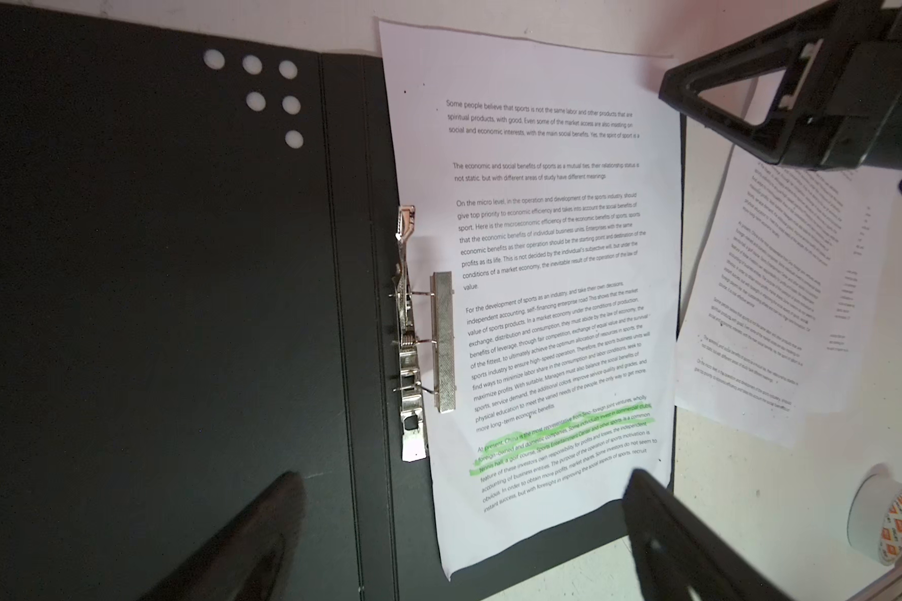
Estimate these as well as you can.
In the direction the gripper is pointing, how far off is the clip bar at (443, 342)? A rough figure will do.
9cm

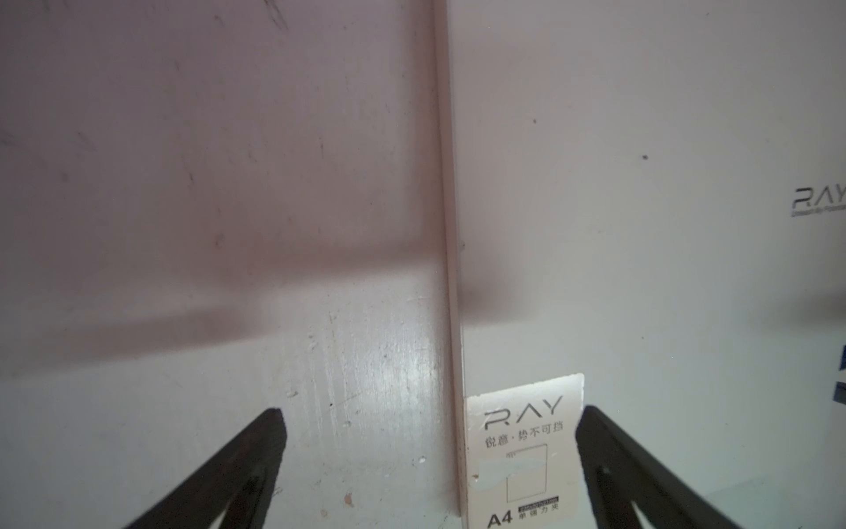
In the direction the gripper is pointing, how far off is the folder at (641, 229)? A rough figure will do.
7cm

